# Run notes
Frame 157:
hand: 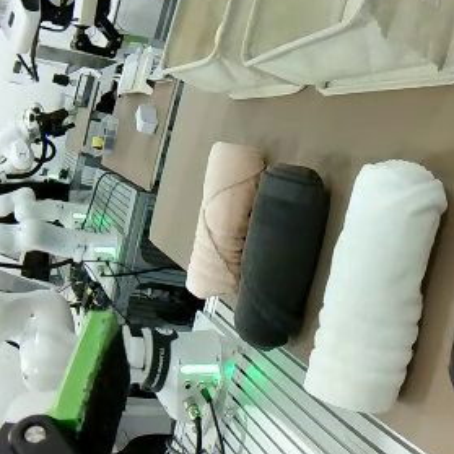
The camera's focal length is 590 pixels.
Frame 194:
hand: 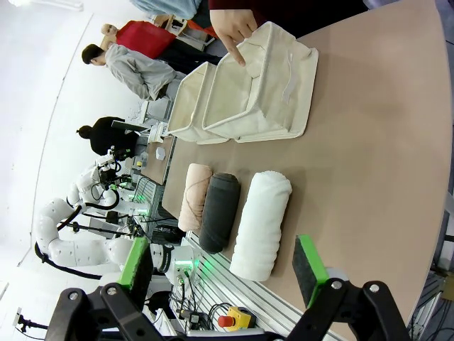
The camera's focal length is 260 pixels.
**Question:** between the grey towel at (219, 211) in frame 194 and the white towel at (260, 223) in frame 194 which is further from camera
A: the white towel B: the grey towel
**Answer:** B: the grey towel

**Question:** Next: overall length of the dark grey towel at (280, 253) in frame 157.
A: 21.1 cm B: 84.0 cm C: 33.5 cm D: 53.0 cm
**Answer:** A: 21.1 cm

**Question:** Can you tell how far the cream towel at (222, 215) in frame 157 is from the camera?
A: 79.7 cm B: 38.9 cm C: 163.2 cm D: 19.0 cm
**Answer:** A: 79.7 cm

